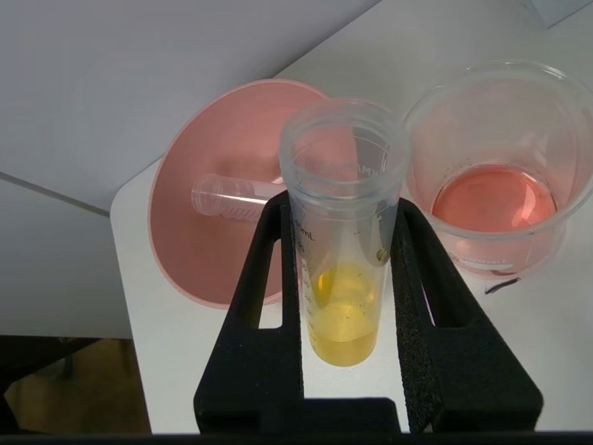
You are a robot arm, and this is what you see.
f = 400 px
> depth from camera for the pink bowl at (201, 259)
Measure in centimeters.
Approx. 28.4 cm.
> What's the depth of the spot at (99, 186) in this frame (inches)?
Approx. 15.5 in.
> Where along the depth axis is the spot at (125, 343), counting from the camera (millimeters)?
Approx. 1370 mm.
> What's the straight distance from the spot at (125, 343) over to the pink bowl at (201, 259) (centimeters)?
Approx. 126.1 cm.
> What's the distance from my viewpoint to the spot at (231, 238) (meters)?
Approx. 0.310 m.
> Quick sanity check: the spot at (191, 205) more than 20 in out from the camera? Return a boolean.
False
